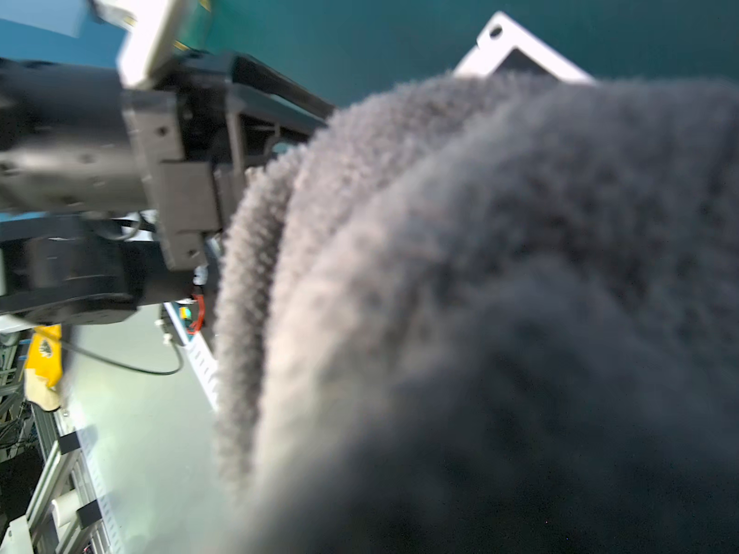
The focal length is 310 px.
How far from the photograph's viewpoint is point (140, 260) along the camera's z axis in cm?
28.6

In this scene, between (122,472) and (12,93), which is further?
(122,472)

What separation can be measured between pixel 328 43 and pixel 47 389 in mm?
750

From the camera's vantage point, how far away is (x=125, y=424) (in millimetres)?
471

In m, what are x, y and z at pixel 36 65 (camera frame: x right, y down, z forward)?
(-0.127, -0.075, 0.113)

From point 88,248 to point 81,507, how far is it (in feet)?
1.684

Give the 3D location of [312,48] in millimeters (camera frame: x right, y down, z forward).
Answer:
(-51, -190, 267)

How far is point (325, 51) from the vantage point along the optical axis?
0.260 meters

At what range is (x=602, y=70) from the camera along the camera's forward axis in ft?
0.546

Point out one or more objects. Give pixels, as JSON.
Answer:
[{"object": "grey cloth", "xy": [548, 287]}]

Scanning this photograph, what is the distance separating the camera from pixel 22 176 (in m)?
0.117

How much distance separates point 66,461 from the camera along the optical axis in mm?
559

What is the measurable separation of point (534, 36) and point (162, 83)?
20.2 cm

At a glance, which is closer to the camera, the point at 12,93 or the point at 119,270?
the point at 12,93

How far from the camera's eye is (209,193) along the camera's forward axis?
0.403ft

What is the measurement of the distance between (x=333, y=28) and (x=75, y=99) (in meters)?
0.212

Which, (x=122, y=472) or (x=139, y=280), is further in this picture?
(x=122, y=472)

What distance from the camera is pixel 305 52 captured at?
0.892 ft
